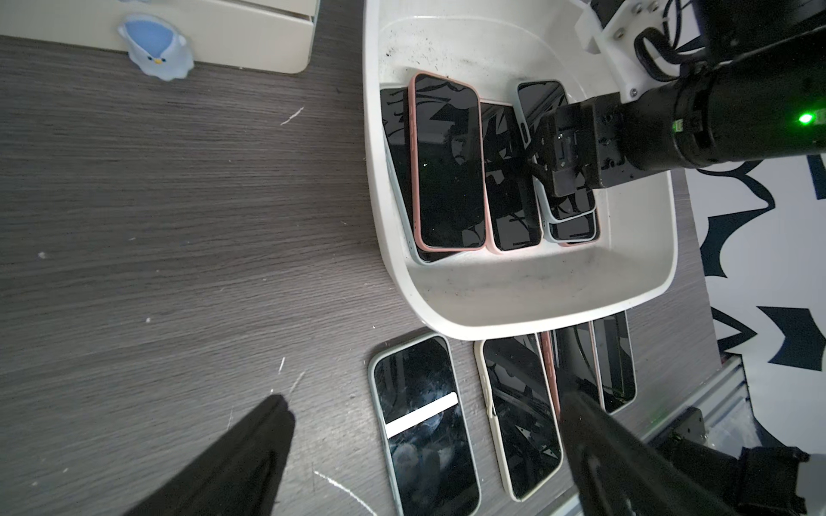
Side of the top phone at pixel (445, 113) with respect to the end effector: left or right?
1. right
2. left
1. right
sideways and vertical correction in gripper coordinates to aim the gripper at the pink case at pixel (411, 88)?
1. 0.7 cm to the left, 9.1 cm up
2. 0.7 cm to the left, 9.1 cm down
1. 0.7 cm to the left, 9.1 cm up
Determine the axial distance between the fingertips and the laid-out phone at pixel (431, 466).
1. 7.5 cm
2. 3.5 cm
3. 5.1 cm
1. 7.5 cm
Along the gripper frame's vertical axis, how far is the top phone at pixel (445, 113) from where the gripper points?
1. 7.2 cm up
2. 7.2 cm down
1. 7.2 cm up
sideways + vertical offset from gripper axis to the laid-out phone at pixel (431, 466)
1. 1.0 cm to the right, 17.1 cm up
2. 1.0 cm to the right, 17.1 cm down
2. 1.0 cm to the right, 17.1 cm down
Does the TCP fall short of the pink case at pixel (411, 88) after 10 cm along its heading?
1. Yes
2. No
1. Yes
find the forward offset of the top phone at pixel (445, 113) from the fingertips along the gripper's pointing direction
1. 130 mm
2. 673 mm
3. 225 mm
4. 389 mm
3. 225 mm
